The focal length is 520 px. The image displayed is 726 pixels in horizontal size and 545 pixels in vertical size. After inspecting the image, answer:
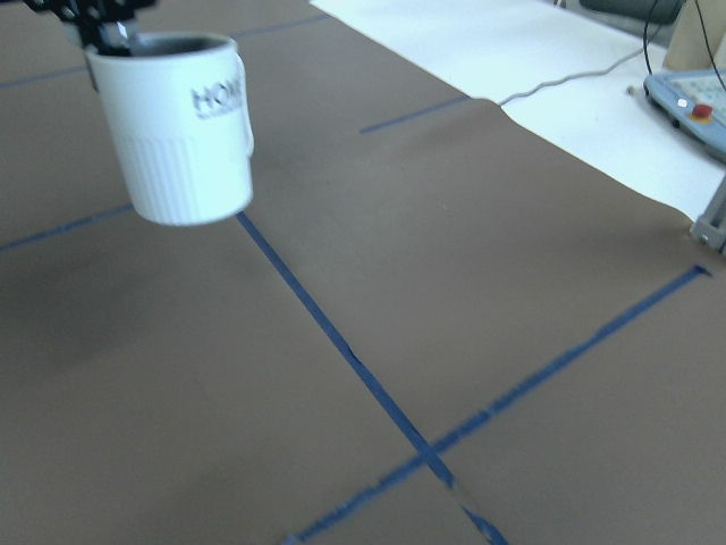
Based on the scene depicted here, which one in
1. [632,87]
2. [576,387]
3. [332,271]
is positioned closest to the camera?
[576,387]

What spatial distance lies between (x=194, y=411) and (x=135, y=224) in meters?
0.25

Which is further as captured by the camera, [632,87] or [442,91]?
[632,87]

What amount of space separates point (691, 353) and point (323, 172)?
42.4 centimetres

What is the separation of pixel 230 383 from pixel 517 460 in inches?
8.81

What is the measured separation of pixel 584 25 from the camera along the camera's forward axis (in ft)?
4.20

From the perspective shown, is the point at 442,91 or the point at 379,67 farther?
the point at 379,67

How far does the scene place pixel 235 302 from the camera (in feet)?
1.57

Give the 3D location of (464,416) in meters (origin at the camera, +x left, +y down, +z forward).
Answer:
(-0.076, 0.110, 0.397)

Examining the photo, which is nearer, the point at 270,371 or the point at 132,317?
the point at 270,371

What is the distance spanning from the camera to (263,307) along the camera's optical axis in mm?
477

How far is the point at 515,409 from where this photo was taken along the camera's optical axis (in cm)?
40.2

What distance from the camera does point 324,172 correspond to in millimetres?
636

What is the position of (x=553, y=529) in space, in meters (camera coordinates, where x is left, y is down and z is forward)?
(-0.122, 0.167, 0.338)

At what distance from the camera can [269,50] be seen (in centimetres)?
89.6

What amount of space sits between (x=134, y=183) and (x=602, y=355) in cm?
39.1

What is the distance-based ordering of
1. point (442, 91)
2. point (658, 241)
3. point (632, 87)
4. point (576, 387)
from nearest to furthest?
point (576, 387), point (658, 241), point (442, 91), point (632, 87)

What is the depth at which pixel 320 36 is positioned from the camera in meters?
0.95

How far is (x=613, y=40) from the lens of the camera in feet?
3.98

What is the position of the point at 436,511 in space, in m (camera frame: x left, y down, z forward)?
(-0.047, 0.158, 0.345)

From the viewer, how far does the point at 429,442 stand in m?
0.38

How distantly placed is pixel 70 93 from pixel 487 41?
866mm

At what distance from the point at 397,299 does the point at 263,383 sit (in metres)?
0.14
